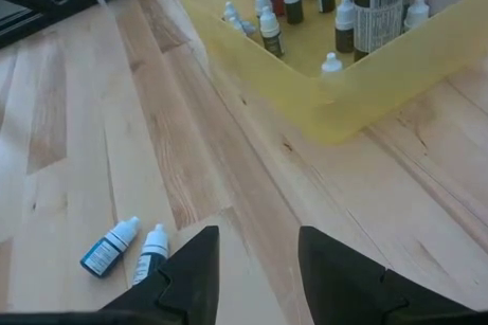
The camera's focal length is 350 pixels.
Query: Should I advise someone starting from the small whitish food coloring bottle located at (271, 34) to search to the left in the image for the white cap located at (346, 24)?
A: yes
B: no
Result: B
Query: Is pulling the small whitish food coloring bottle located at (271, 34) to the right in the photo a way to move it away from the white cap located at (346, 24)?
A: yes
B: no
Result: B
